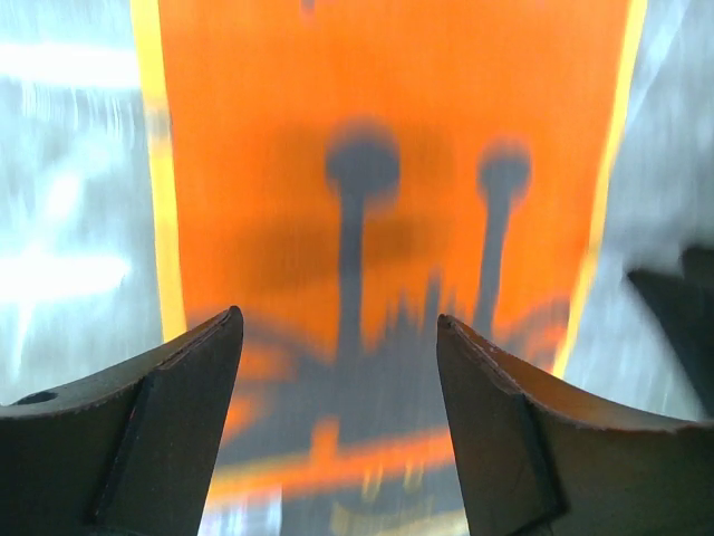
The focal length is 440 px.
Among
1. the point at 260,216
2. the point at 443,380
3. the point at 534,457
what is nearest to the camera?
the point at 534,457

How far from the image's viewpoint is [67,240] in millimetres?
176

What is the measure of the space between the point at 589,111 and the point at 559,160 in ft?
0.102

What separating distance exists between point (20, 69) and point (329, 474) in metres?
0.242

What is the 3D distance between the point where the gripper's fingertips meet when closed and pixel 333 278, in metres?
0.070

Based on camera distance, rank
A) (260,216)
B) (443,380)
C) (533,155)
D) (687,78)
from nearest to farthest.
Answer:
(443,380) → (260,216) → (533,155) → (687,78)

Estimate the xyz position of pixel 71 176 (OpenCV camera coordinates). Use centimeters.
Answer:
(-11.1, -3.7, 17.0)

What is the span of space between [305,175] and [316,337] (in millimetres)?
82

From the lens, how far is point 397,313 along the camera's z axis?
23.7 cm

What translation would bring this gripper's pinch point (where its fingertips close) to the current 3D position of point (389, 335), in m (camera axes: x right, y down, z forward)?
(0.025, 0.018, 0.091)

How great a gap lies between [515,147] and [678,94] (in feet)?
0.398

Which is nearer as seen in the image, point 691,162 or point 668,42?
point 668,42

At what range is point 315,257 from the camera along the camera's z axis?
0.211m

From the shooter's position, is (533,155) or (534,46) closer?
(534,46)

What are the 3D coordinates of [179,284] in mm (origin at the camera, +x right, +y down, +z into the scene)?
(-79, 6, 195)

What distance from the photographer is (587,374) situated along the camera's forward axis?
311mm

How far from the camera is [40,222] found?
0.561 feet

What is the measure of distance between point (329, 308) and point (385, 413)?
0.260 feet

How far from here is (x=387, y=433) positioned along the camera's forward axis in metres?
0.263

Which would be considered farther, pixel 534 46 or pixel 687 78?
pixel 687 78

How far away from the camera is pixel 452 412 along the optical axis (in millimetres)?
126

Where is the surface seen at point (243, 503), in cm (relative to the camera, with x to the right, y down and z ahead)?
(-6.3, 13.1, 24.4)

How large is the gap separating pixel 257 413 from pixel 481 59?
0.210m

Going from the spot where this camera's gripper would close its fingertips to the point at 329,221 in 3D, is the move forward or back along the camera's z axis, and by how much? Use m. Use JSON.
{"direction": "forward", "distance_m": 0.059}

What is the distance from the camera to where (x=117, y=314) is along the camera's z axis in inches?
7.51

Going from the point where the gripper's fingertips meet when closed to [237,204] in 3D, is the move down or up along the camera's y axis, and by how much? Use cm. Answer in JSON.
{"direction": "up", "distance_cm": 4.7}

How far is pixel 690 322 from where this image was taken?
0.564 feet
